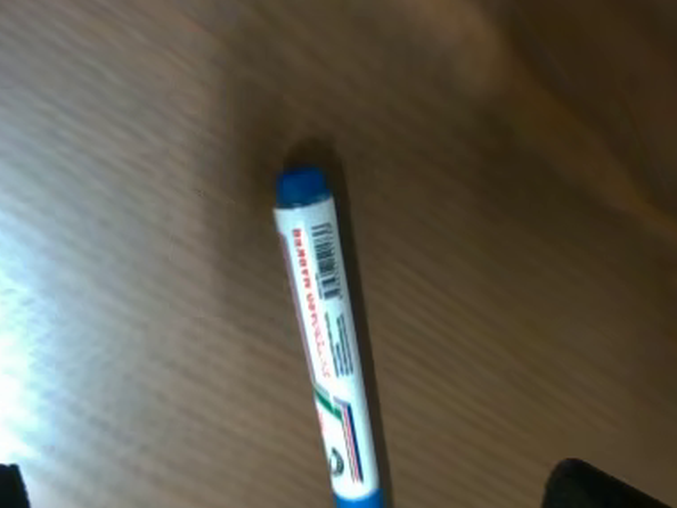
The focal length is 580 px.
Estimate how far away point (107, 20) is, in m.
0.14
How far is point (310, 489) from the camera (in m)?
0.19
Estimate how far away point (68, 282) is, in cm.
16.1
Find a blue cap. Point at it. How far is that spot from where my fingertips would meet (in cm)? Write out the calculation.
Where the fingertips would meet: pixel (276, 505), depth ≈ 9.5 cm
Blue cap: pixel (301, 186), depth ≈ 15.1 cm
Forward = object depth - fingertip depth = 15.1 - 9.5 = 5.6 cm
Right of the fingertips ≈ 0.6 cm
Down from the fingertips ≈ -6.3 cm
Distance = √(forward² + right² + down²) = √(5.6² + 0.6² + (-6.3)²) = 8.5 cm
